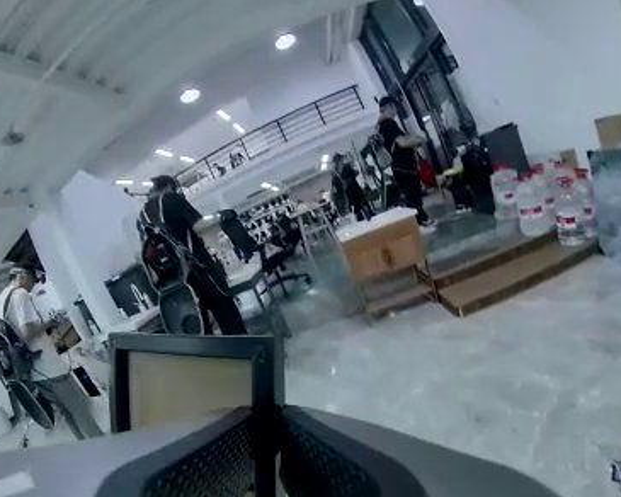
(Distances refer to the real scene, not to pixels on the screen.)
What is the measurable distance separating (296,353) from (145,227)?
1.574 meters

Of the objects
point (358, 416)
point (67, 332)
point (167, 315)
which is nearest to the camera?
point (358, 416)

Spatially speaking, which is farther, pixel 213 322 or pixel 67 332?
pixel 67 332

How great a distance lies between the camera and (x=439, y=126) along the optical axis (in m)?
4.840

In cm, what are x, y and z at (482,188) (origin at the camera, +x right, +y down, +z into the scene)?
(200.2, -74.2, 279.8)

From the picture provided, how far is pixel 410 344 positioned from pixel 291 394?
891 millimetres

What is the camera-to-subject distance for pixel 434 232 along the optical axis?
298.5 centimetres

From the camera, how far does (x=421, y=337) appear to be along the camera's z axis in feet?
5.494

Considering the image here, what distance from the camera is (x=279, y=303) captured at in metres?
2.586

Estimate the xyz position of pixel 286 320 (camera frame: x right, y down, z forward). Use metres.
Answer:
(-0.228, 0.712, 2.457)

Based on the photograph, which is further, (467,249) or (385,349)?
(467,249)

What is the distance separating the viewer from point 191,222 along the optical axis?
1.668m

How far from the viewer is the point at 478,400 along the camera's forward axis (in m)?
1.010

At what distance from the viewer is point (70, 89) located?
1381mm

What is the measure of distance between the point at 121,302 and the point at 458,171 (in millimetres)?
4622

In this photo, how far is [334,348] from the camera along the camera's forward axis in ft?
6.491

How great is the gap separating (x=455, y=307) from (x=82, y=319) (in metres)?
4.354

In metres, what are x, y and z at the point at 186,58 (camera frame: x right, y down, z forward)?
(-1.049, -1.771, 1.948)

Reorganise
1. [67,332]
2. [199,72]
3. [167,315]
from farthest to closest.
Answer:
[67,332] > [199,72] > [167,315]

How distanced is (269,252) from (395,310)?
54.55 inches

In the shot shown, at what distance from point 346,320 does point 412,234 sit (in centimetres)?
99.4

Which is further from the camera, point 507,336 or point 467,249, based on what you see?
point 467,249

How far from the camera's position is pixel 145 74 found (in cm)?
197.0
